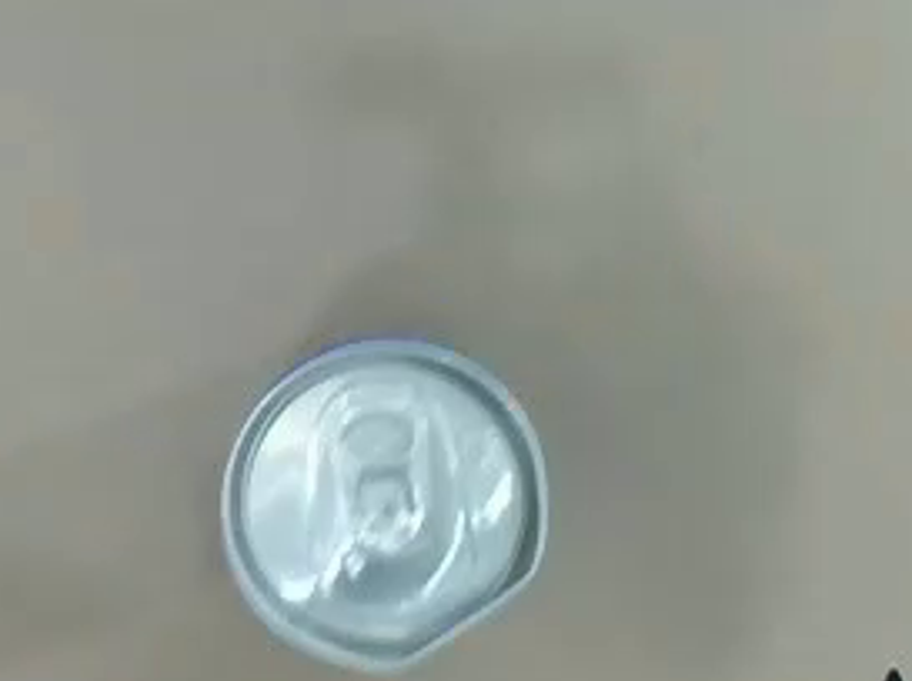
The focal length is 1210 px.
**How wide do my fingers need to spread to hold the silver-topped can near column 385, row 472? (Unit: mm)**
53

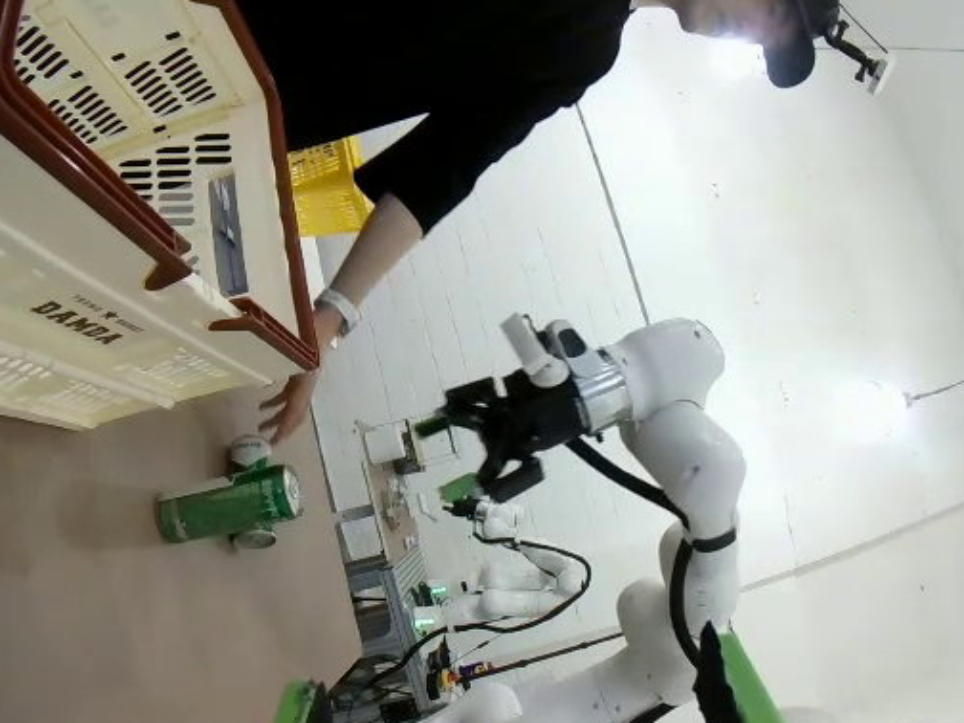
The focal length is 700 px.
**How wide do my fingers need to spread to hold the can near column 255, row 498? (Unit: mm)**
49

